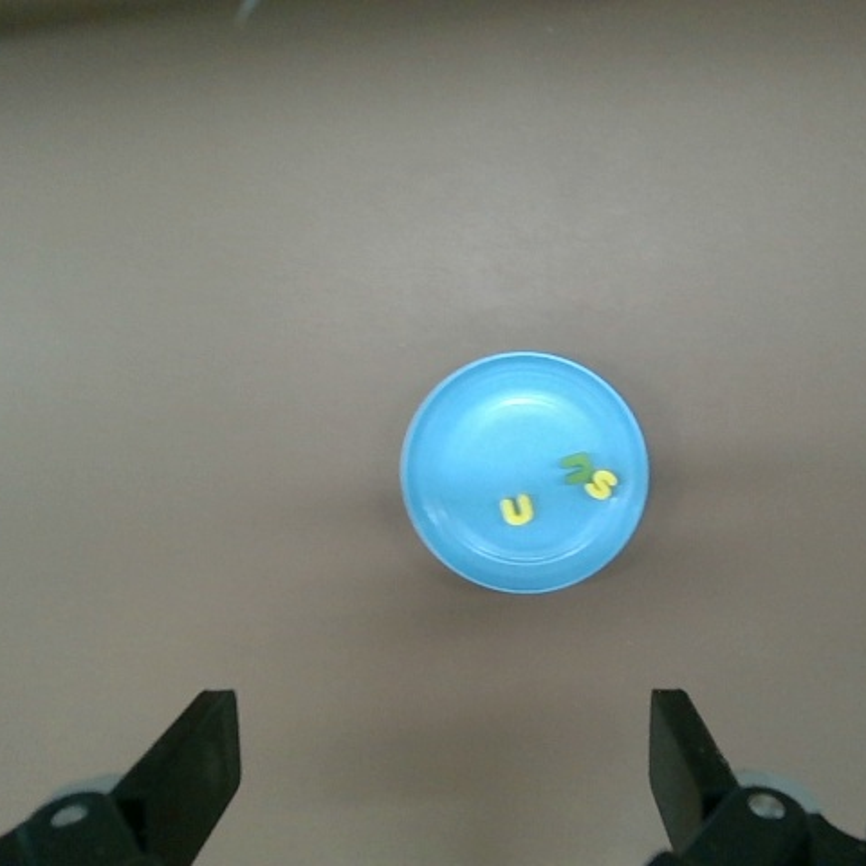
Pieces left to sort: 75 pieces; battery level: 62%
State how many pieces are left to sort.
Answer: 75 pieces
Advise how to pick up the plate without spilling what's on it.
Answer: Grip the rim and keep it level.
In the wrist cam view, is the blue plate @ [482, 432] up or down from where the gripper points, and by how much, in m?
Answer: Estimate: 0.033 m up.
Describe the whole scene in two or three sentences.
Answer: A round blue plate sits on a plain greyish-brown surface with three small letter-shaped pieces on it, two yellow and one green. Two black gripper fingers reach in from the bottom corners of the view.
